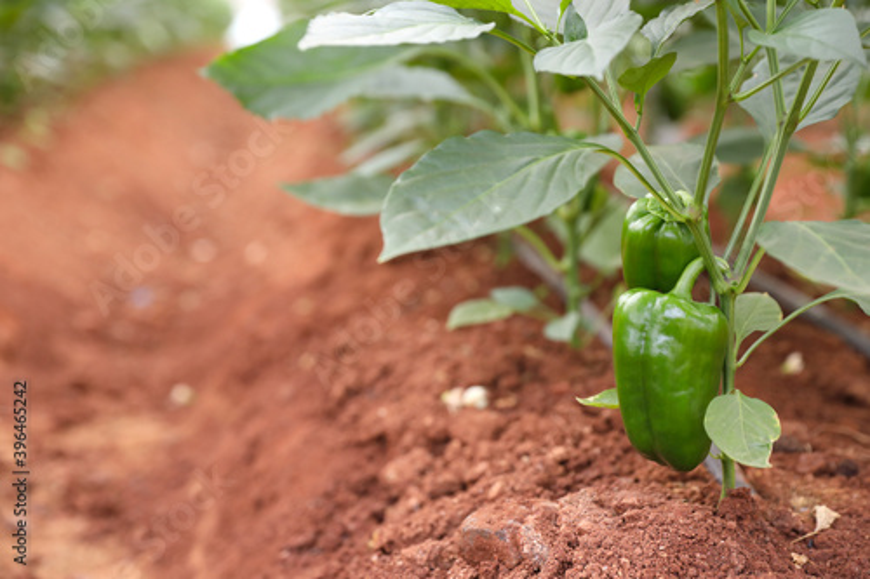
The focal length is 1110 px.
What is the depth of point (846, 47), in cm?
49.3
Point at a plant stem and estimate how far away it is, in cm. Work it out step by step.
Pixel: (775, 167)
Opposite edges: (738, 273), (811, 63)
Apparent size = sqrt((811 - 738)^2 + (273 - 63)^2) = 222 px
Actual size: about 11.5 cm
Distance from the camera = focal length * actual size / apparent size = 1110 * 11.5 / 222 = 57.5 cm
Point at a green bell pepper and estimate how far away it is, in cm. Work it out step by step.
Pixel: (669, 369)
Opposite edges: (669, 465), (686, 268)
Apparent size = sqrt((686 - 669)^2 + (465 - 268)^2) = 198 px
Actual size: about 10.2 cm
Distance from the camera = focal length * actual size / apparent size = 1110 * 10.2 / 198 = 57.2 cm
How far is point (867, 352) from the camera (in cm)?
86.9
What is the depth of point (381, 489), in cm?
74.9
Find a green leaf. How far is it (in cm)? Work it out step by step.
Pixel: (484, 186)
Opposite edges: (381, 223), (618, 141)
Apparent size = sqrt((618 - 381)^2 + (223 - 141)^2) = 251 px
Actual size: about 12.6 cm
Distance from the camera = focal length * actual size / apparent size = 1110 * 12.6 / 251 = 55.7 cm
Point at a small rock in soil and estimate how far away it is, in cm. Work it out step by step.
Pixel: (507, 534)
Opposite edges: (460, 539), (542, 531)
Apparent size = sqrt((542 - 460)^2 + (539 - 531)^2) = 82 px
Actual size: about 4.6 cm
Distance from the camera = focal length * actual size / apparent size = 1110 * 4.6 / 82 = 62.3 cm
